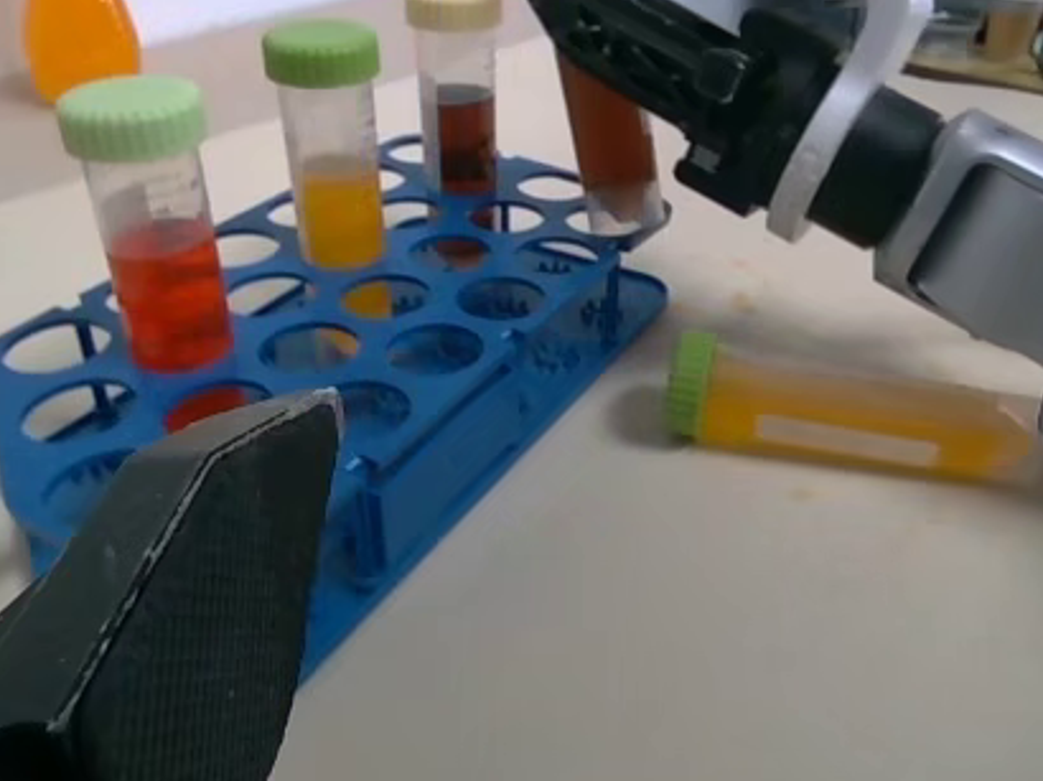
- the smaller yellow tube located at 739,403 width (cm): 2.9
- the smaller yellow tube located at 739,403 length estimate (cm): 11.5
